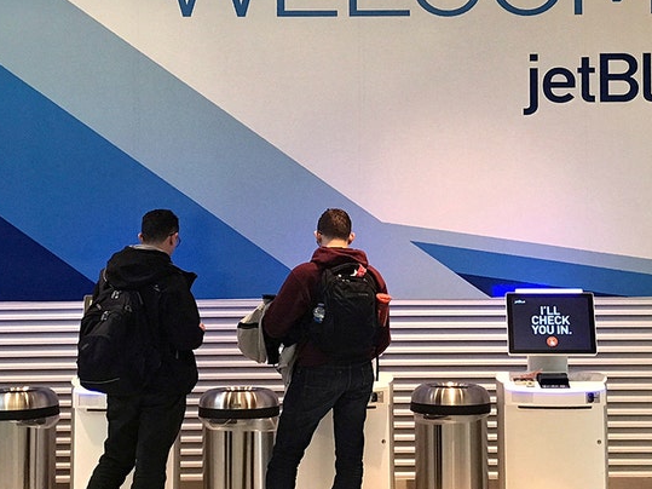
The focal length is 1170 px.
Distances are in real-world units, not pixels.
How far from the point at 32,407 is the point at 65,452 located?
63cm

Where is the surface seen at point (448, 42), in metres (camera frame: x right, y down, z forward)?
(0.69, -1.14, 6.58)

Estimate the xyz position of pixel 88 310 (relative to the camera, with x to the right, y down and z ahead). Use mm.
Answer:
(-1050, 292, 5226)

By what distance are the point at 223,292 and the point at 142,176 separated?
0.80m

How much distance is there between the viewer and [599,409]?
5937mm

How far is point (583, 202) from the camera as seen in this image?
6546 mm

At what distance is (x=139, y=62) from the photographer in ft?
21.8

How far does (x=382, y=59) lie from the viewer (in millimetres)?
6600

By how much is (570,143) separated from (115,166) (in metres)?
2.57

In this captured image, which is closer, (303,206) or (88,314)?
(88,314)

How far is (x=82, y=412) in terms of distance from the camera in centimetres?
598

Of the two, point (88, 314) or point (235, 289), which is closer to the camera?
point (88, 314)

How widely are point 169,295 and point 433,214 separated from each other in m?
1.94

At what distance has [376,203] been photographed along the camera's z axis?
659 centimetres

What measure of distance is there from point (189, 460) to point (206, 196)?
4.90 feet

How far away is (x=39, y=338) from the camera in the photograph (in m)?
6.65

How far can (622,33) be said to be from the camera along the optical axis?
21.5ft

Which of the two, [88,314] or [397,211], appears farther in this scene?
[397,211]

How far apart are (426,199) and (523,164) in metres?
0.58

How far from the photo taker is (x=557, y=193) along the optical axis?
6.55 m

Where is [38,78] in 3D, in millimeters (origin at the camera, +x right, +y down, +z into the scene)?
(-1623, -939, 6648)
